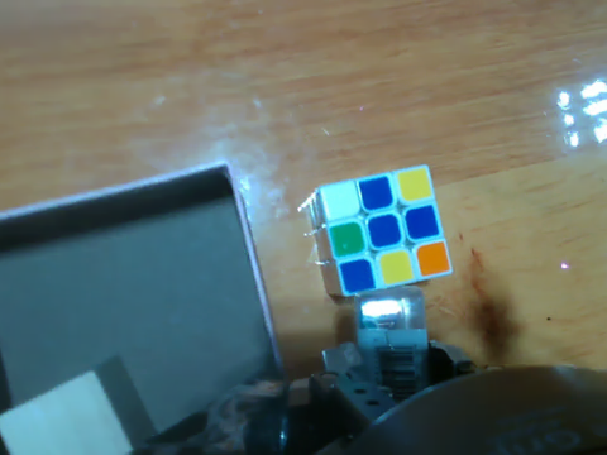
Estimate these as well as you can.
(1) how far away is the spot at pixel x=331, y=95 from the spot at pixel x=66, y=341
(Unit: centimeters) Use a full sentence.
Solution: The direct distance between the spot at pixel x=66, y=341 and the spot at pixel x=331, y=95 works out to 20.3 centimeters.
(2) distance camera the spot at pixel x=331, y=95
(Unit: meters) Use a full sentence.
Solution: The spot at pixel x=331, y=95 appears at a camera distance of 0.336 meters.
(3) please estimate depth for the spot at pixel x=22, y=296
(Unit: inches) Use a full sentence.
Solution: The spot at pixel x=22, y=296 is at a depth of 12.2 inches.
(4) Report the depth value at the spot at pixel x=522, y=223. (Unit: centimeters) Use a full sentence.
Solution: The distance between the lens and the spot at pixel x=522, y=223 is 34.1 centimeters.
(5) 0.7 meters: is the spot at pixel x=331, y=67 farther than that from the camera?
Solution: no
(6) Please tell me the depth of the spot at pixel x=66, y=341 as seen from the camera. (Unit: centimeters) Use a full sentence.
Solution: In this image, the depth of the spot at pixel x=66, y=341 is roughly 30.9 centimeters.
